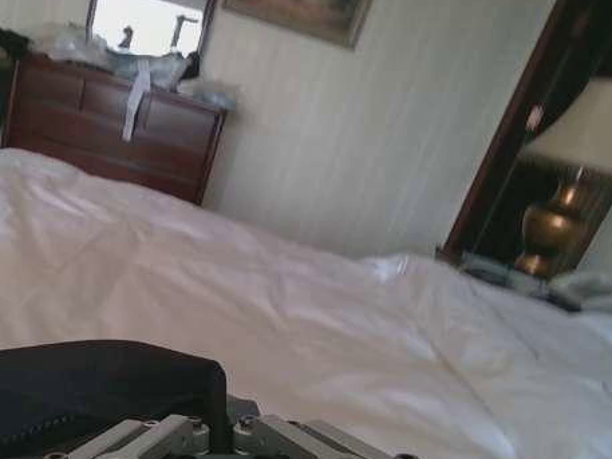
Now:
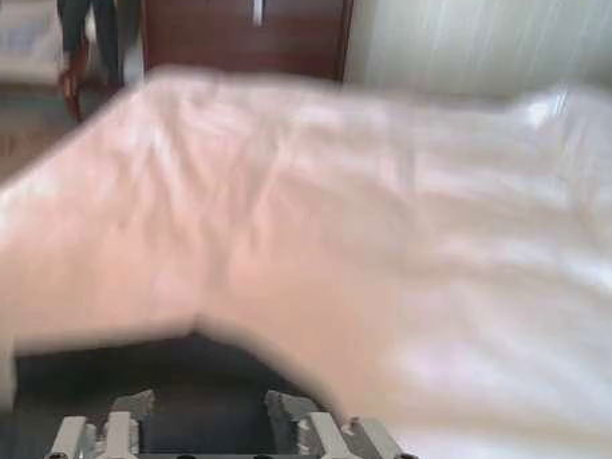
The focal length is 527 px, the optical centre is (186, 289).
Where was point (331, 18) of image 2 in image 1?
[195, 156]
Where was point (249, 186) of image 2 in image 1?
[102, 274]
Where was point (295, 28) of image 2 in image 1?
[160, 157]
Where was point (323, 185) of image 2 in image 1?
[189, 290]
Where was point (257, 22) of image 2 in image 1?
[126, 139]
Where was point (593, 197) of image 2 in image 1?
[460, 352]
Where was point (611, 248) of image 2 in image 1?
[494, 408]
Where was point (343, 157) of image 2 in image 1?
[211, 267]
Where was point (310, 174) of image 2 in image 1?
[174, 276]
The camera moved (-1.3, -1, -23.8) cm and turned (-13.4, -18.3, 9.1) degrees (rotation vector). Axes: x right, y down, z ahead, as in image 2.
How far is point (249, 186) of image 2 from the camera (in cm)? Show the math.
In image 1: (102, 274)
Lens distortion: small
Corrected for the turn = (102, 274) rotated by (13.4, 18.3, -9.1) degrees = (260, 147)
Shift in y = 147 - 186 = -39 px
Pixels from centre = 147 - 289 = -142 px
Depth = (focal length × move down - pixels from centre × move ahead) / shift = (527 × (-1) - (-142) × (-23.8)) / (-39) = (-527 - 3379.6) / (-39) = -3906.6 / (-39) = 100.2 cm
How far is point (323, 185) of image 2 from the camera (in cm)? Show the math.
In image 1: (189, 290)
Lens distortion: small
Corrected for the turn = (189, 290) rotated by (13.4, 18.3, -9.1) degrees = (356, 146)
Shift in y = 146 - 185 = -39 px
Pixels from centre = 146 - 289 = -143 px
Depth = (focal length × move down - pixels from centre × move ahead) / shift = (527 × (-1) - (-143) × (-23.8)) / (-39) = (-527 - 3403.4) / (-39) = -3930.4 / (-39) = 100.8 cm
